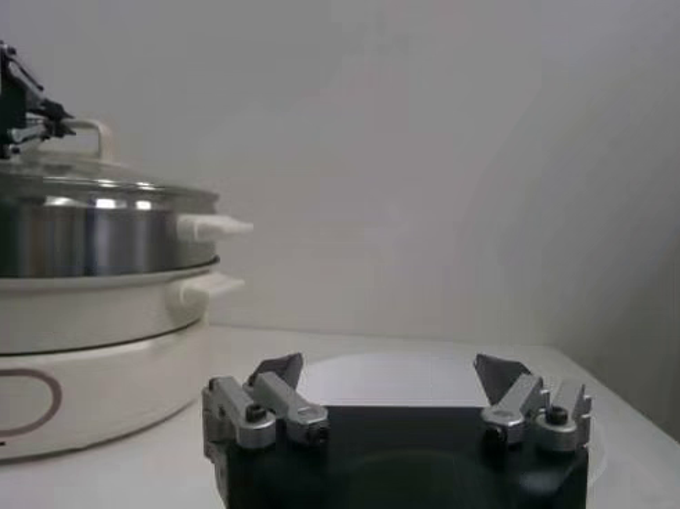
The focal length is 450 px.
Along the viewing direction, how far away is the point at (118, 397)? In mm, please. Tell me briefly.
That's 395 mm.

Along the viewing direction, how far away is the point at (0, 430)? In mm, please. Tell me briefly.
That's 355 mm.

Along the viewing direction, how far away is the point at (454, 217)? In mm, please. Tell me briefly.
That's 769 mm.

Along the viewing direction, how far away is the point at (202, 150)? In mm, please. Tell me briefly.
That's 769 mm.

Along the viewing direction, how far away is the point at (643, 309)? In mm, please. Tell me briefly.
That's 783 mm.

